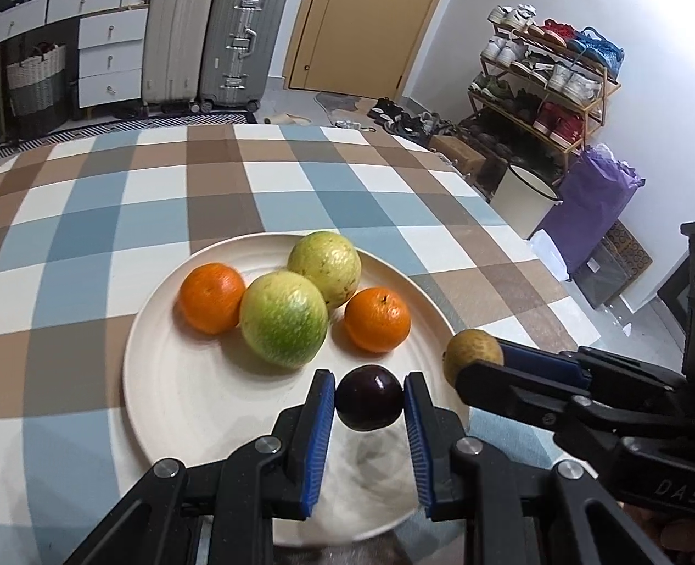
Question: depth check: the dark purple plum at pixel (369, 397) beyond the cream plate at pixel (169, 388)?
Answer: Nope

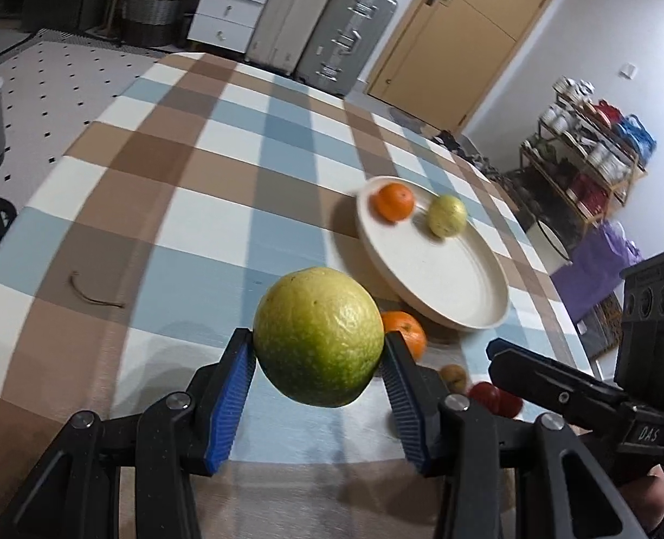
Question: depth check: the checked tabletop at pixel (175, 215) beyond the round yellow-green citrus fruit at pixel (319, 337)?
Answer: Yep

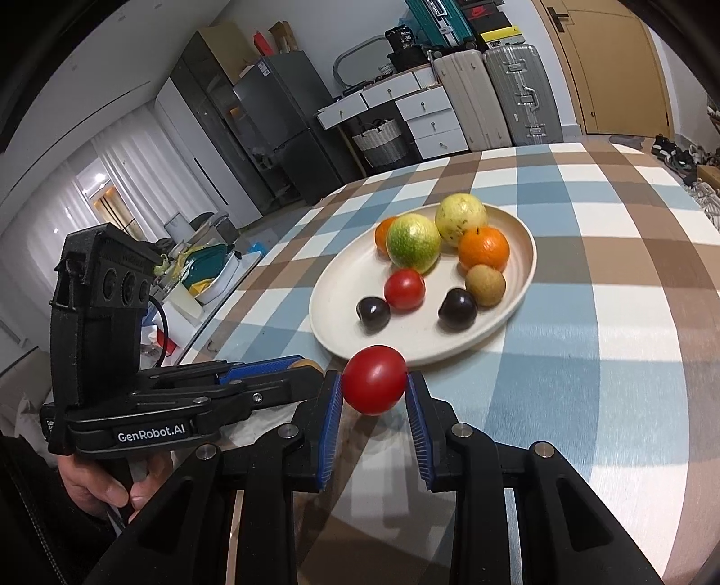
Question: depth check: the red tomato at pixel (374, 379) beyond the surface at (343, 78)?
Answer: Nope

